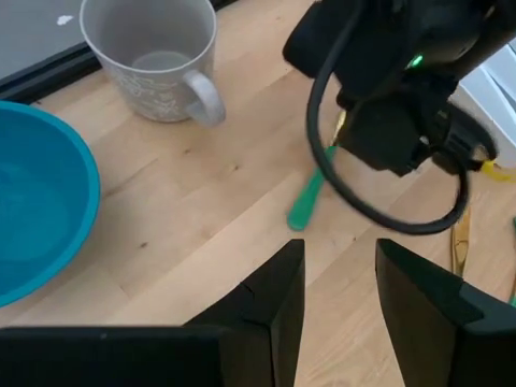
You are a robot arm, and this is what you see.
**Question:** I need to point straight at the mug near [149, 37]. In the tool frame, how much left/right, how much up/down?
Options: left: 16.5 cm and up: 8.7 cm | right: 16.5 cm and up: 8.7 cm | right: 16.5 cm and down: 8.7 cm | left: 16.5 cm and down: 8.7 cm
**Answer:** left: 16.5 cm and up: 8.7 cm

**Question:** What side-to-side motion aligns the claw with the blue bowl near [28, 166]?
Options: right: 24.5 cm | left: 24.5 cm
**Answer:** left: 24.5 cm

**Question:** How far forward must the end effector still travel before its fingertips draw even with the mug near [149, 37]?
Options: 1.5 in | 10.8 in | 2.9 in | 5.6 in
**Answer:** 10.8 in

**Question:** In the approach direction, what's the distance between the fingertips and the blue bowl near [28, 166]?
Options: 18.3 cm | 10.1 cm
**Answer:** 18.3 cm

